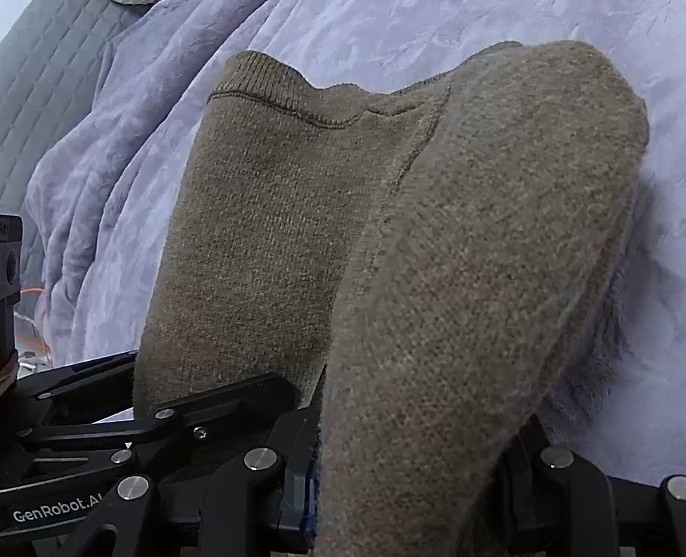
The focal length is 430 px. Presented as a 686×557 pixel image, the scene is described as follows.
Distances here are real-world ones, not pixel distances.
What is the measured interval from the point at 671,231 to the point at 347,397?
120 mm

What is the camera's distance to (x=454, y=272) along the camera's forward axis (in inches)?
2.65

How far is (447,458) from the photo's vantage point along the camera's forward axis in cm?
6.2

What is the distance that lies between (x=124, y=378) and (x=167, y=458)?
3.13 inches

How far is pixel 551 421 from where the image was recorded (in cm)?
12.3

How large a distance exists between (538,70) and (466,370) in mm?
67

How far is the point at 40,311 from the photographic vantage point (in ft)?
2.896

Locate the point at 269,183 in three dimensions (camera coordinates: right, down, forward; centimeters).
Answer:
(-3.3, -4.1, 18.3)

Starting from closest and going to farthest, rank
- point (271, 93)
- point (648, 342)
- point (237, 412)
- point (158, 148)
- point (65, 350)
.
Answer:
point (648, 342) < point (237, 412) < point (271, 93) < point (158, 148) < point (65, 350)

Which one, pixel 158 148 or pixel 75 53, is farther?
pixel 75 53

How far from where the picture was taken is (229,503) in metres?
0.070

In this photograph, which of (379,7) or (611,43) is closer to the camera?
(611,43)

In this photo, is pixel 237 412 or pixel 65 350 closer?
pixel 237 412

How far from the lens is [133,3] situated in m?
1.013

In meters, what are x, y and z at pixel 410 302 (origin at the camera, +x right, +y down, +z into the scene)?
(0.011, 0.004, 0.069)

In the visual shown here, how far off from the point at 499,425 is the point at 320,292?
0.107 meters

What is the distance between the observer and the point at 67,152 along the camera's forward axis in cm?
71.6

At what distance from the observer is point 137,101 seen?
1.837ft

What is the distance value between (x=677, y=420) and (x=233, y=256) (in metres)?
0.171

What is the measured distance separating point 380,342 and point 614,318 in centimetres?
9.5

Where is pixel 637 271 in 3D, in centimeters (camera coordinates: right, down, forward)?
(9.6, -0.2, 11.8)

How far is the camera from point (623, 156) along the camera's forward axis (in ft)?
0.215

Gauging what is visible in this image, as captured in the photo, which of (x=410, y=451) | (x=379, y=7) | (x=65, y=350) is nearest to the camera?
(x=410, y=451)
